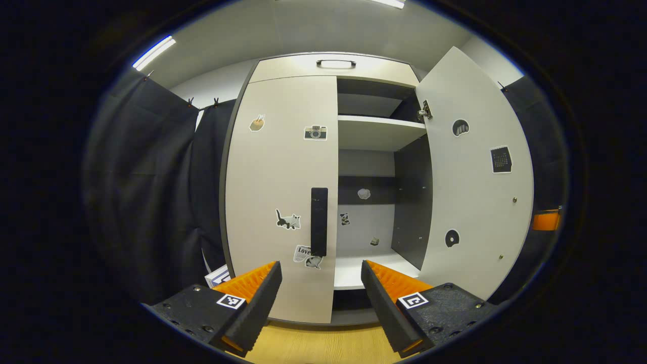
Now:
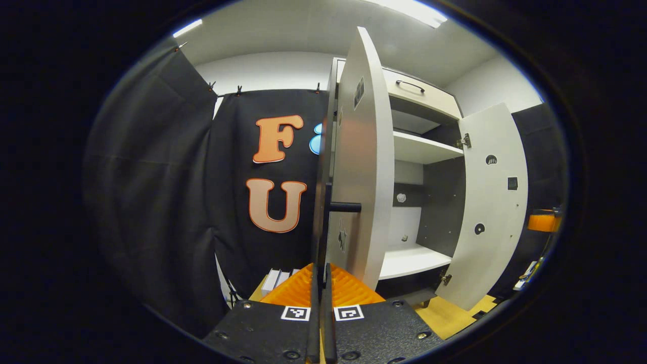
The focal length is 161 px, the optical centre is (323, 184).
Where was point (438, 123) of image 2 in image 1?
[399, 99]
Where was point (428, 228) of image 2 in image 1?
[400, 231]
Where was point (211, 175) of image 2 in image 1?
[197, 182]
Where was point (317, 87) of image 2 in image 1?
hidden
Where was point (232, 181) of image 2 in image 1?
[214, 186]
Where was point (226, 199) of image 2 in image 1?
[210, 203]
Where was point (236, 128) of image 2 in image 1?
[214, 137]
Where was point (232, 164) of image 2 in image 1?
[213, 171]
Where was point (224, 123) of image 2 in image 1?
[204, 133]
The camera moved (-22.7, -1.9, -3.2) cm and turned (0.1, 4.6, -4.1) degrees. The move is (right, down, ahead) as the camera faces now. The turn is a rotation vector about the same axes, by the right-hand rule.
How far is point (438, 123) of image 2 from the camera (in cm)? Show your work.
In image 1: (399, 99)
Lens distortion: too large to triangulate
Estimated depth ≈ 48.2 cm
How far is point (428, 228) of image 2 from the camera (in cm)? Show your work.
In image 1: (400, 231)
Lens distortion: too large to triangulate
Estimated depth ≈ 54.1 cm
